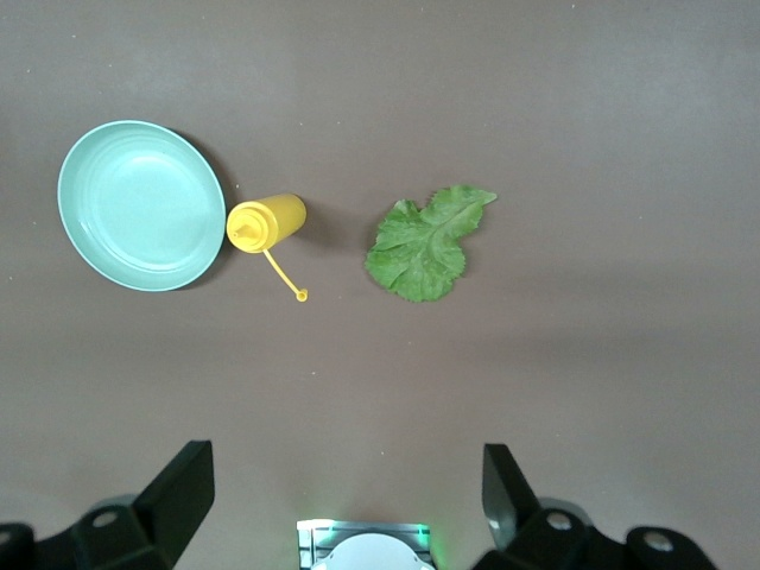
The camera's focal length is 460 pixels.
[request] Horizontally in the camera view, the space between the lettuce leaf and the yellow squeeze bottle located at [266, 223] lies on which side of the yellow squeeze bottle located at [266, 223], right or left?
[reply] right
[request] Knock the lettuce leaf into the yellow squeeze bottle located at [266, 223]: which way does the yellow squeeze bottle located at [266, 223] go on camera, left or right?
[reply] left
